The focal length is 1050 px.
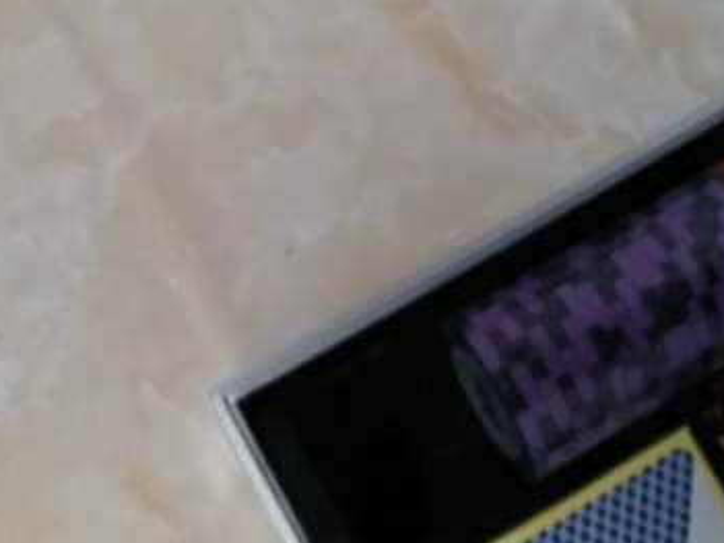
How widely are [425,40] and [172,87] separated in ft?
0.217

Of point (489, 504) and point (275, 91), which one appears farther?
point (275, 91)

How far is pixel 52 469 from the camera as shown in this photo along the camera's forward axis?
0.241 meters

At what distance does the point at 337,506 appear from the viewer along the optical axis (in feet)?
0.683

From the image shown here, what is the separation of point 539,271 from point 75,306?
111mm

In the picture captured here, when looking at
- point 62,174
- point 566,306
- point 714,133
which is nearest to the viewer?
point 566,306

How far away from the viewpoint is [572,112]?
265 mm

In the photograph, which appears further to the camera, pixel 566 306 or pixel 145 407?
pixel 145 407

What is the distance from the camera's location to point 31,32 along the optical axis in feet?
0.872

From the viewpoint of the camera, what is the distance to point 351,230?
25.6cm

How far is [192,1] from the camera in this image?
269 millimetres

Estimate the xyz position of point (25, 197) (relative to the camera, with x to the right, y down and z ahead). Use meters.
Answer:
(-0.084, -0.019, 0.256)

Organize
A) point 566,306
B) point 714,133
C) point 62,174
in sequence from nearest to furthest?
point 566,306
point 714,133
point 62,174

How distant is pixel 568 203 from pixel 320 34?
83 millimetres

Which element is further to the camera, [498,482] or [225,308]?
[225,308]

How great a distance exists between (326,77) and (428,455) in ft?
0.322

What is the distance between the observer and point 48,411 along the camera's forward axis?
244 millimetres

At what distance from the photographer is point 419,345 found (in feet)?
0.752

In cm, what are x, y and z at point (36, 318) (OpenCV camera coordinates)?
(-8.0, 1.2, 24.9)

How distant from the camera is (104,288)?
9.89 inches

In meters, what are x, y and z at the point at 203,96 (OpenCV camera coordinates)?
(-0.040, -0.045, 0.263)

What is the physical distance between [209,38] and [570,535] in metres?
0.151

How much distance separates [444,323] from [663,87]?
95 mm
